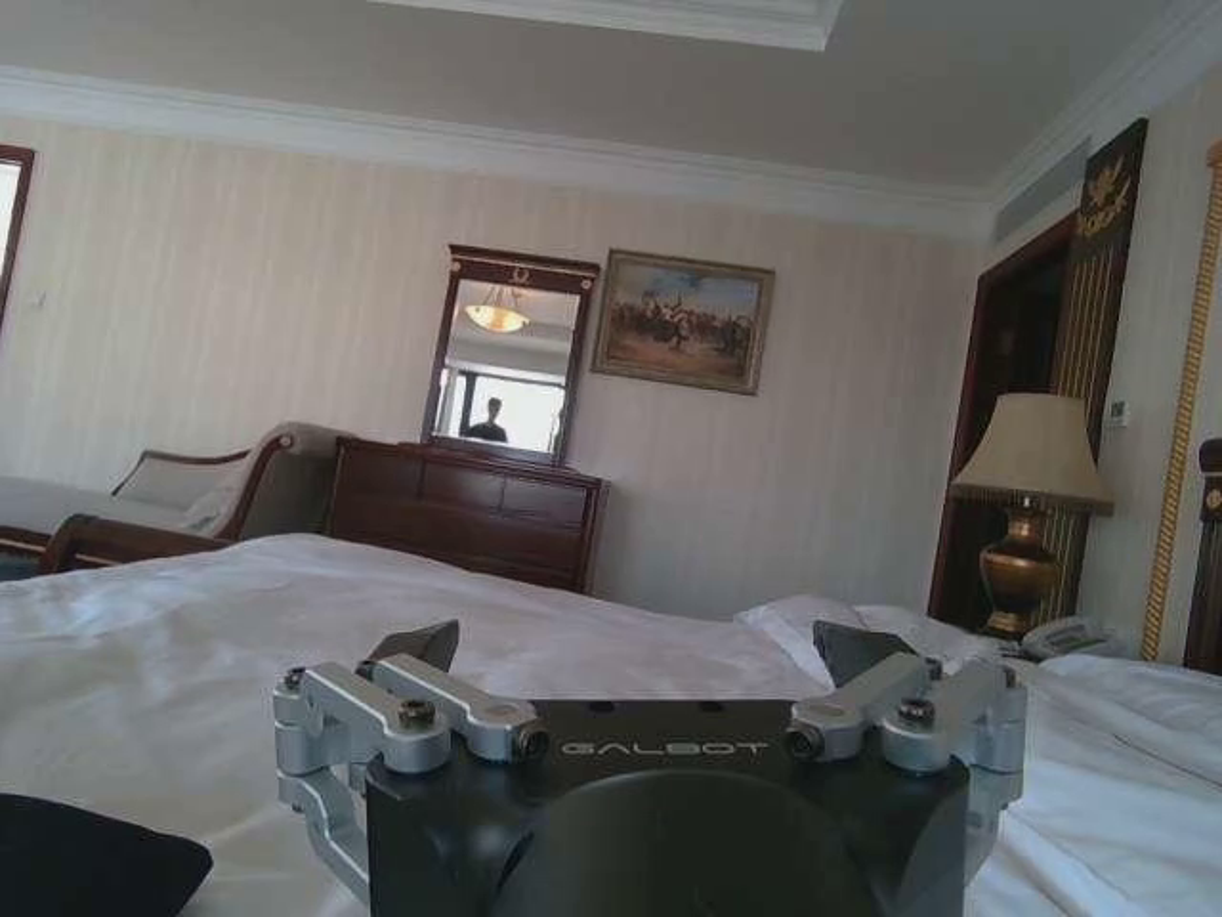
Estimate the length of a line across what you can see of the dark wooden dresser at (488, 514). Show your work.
Real size ≈ 112.8 cm
Edges: (334, 487), (594, 534)
Apparent size = √((594 − 334)² + (534 − 487)²) = 264 px
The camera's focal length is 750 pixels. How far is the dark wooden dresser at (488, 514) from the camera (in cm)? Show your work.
Distance = focal length × real size / apparent size = 750 × 112.8 / 264 = 320.5 cm
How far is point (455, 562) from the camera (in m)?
3.130
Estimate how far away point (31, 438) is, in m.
3.837
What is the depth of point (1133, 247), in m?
2.269
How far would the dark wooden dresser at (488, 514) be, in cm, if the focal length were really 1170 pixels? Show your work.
Distance = focal length × real size / apparent size = 1170 × 112.8 / 264 = 499.9 cm
